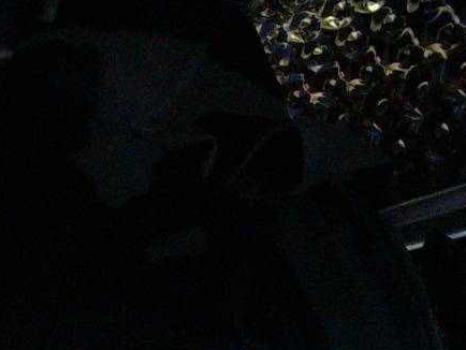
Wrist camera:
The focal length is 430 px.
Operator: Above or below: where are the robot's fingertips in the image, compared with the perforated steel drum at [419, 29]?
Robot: below
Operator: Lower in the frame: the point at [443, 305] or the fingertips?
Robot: the point at [443, 305]
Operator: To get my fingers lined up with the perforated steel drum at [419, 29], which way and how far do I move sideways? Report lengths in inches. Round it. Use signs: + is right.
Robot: 6
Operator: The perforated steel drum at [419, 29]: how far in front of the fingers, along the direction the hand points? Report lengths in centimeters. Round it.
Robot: 25
